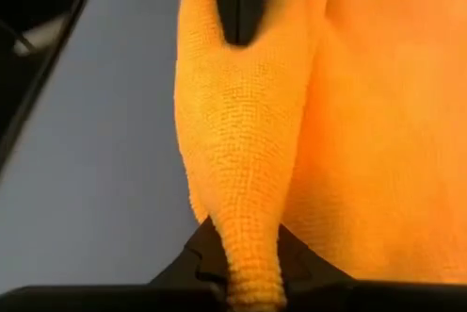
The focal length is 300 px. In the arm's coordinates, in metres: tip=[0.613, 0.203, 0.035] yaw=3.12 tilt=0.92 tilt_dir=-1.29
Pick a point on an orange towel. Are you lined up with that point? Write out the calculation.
Orange towel: at (339, 118)
Going straight down, the gripper lands at: (231, 222)
Gap right in the picture ≈ 0.046 m
Gap up in the picture ≈ 0.047 m
Picture right, in the arm's axes = (cos(yaw), sin(yaw)) = (cos(3.12), sin(3.12)) = (-1.000, 0.022)
Picture up, in the arm's axes = (-sin(yaw), cos(yaw)) = (-0.022, -1.000)
Move = gap right × picture right + gap up × picture up = 0.046 × (-1.000, 0.022) + 0.047 × (-0.022, -1.000) = (-0.047, -0.046) m
New position = tip + move = (0.613, 0.203) + (-0.047, -0.046) = (0.566, 0.157) m
Length of the move = √((-0.047)² + (-0.046)²) = 0.066 m
Lined up (within 0.02 m)? 0.066 ≥ 0.02, so no
